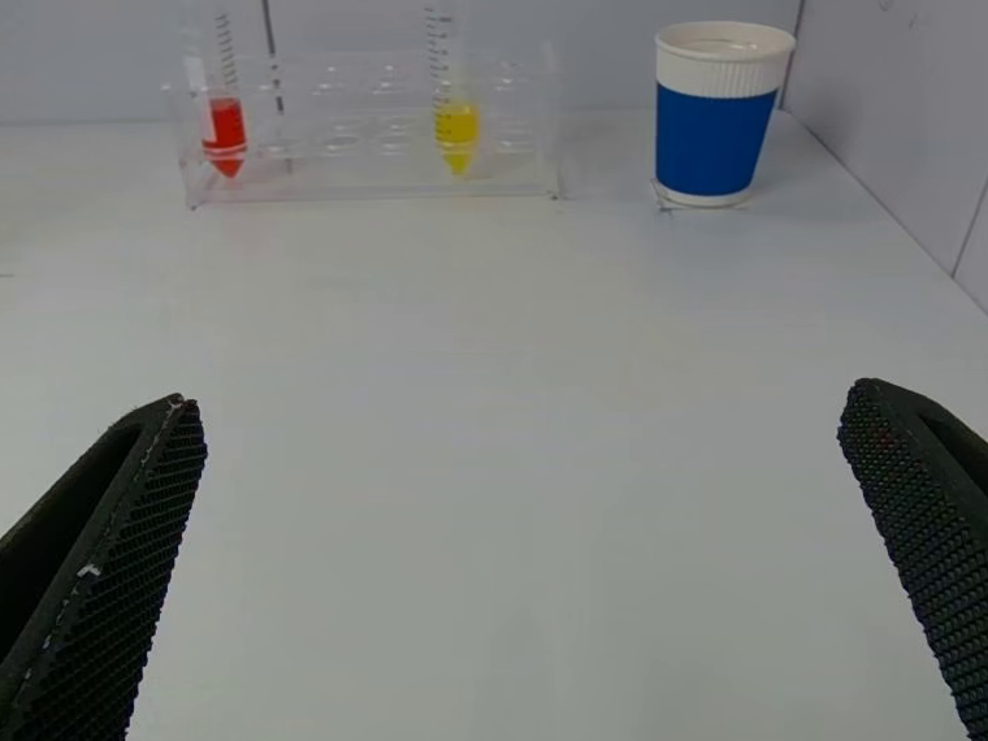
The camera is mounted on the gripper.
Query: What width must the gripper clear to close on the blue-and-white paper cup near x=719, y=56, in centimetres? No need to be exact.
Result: About 6 cm.
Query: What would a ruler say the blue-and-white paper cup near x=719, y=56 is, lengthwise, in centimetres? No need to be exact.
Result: About 11 cm.
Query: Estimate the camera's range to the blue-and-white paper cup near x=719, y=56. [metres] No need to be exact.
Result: About 0.45 m.
